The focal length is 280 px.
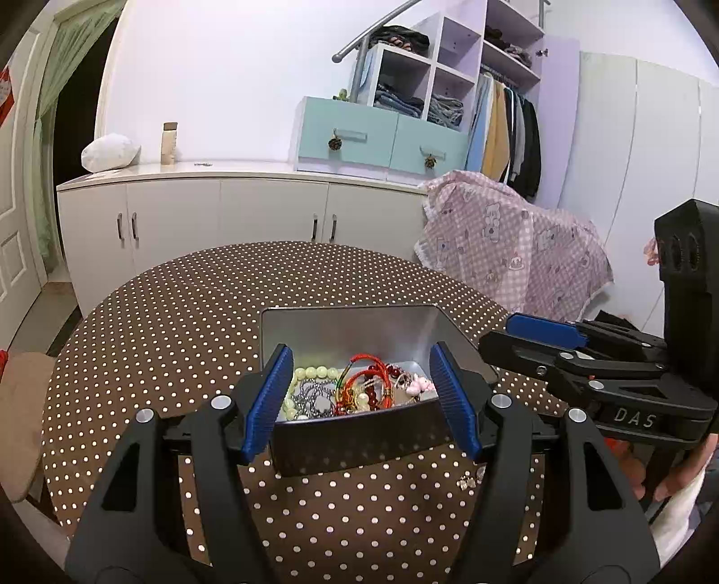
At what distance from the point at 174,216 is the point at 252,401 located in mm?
969

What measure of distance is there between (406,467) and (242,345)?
0.17 m

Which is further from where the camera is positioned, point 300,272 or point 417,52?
point 417,52

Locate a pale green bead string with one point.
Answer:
[315,373]

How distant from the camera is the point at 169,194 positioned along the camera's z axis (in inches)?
29.33

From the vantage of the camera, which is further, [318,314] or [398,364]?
[398,364]

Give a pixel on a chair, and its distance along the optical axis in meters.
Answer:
[508, 252], 0.777 meters

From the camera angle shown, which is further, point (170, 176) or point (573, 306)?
point (573, 306)

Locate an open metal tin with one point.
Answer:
(351,315)

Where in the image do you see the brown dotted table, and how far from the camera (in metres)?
(180,324), 0.235 metres

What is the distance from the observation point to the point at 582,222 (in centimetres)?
95.8

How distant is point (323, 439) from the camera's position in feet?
0.40

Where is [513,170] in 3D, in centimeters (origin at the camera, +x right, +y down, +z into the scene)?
(75.4, -53.0, 115.7)

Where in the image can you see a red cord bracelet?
[364, 382]

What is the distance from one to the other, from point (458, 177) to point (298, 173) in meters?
0.64

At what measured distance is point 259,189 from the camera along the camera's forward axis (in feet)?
2.80

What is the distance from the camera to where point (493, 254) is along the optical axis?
0.84m

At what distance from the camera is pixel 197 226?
0.83m

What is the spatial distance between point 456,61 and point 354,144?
0.80 metres

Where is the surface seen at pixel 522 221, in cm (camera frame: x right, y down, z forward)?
(48.0, -17.0, 72.1)

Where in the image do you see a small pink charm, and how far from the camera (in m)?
(420, 384), 0.214 m

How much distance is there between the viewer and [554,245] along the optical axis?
77.5cm

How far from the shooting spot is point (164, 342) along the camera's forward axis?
0.677ft
